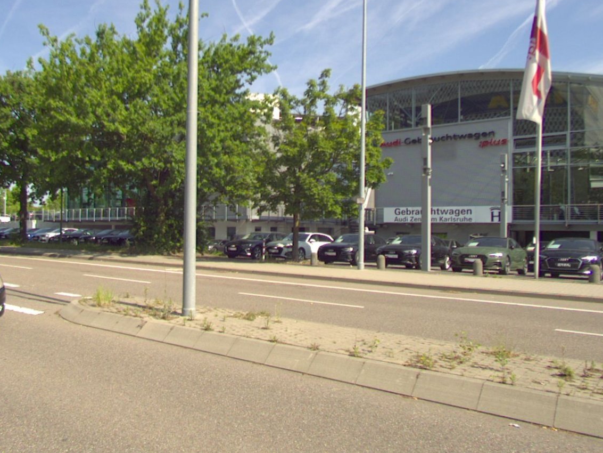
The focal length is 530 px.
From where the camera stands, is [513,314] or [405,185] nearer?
[513,314]

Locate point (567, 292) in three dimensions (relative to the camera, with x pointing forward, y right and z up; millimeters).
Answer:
(13720, 6157, -1490)

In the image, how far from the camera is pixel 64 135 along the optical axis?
968 inches

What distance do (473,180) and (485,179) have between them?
0.73 meters

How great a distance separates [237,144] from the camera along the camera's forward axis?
81.2ft

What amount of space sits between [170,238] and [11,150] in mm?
12519

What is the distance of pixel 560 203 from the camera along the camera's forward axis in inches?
1428

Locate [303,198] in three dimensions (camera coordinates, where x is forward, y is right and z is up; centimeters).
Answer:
(1975, 3, 100)

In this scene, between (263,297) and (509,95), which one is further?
(509,95)

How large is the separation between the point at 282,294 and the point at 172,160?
15.4 m

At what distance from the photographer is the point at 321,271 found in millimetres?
18406

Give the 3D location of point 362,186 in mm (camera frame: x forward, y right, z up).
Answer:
(21394, 2320, 1516)

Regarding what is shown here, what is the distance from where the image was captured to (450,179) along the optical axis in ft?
122

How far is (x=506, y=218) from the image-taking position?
2946 cm

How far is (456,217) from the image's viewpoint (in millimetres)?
35745

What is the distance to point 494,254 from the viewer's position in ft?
64.5

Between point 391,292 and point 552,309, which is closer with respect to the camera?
point 552,309

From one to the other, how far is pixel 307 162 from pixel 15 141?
21359mm

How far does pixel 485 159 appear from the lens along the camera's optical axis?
118ft

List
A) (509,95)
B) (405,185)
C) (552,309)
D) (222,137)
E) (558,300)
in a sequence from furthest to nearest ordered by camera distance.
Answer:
(405,185), (509,95), (222,137), (558,300), (552,309)

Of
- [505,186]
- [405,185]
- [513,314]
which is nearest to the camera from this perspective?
[513,314]

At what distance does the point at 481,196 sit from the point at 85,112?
25189mm

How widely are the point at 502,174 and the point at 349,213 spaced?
687 inches
